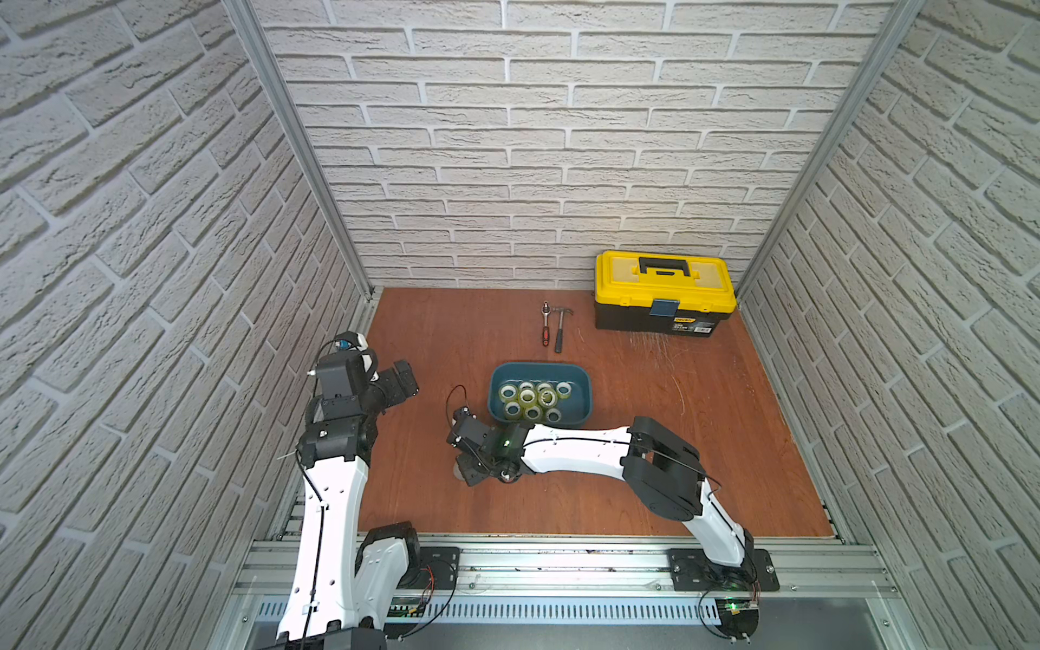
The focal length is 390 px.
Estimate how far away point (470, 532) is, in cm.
80.5
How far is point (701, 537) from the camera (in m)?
0.604
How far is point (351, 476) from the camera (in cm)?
47.5
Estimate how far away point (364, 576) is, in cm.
55.5
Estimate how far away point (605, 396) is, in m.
1.001
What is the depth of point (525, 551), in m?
0.789
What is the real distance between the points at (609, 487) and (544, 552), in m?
0.193
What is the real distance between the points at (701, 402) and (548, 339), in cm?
43.0
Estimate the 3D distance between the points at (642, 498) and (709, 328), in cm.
69.1
